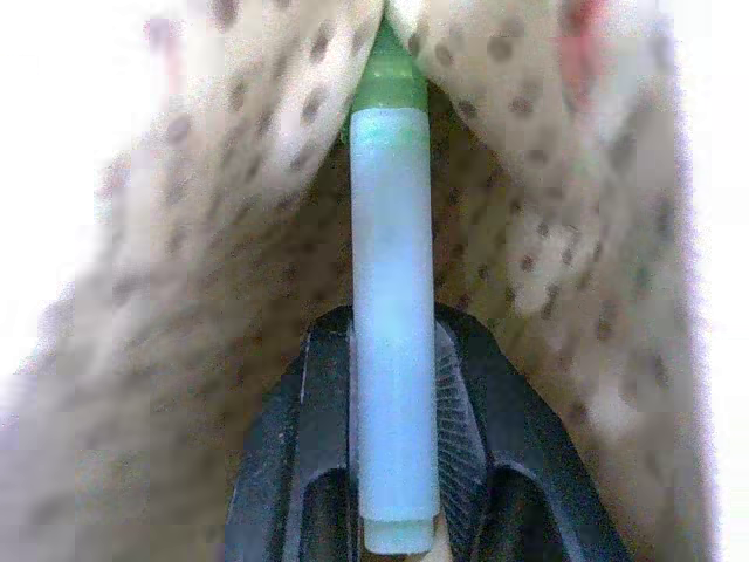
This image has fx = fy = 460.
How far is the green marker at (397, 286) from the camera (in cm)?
8.0
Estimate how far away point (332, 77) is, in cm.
7.7
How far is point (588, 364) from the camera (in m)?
0.072
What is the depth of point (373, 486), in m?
0.075
